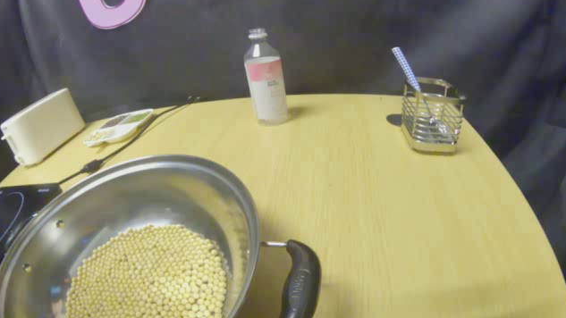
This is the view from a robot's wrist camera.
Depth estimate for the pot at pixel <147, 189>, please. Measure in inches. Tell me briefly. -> Close to 11.3 in.
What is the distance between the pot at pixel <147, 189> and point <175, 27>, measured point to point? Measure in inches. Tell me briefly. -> I get 20.5 in.
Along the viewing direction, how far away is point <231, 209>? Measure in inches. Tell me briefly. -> Around 9.2 in.
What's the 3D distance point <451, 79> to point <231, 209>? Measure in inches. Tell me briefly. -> Straight line: 23.5 in.
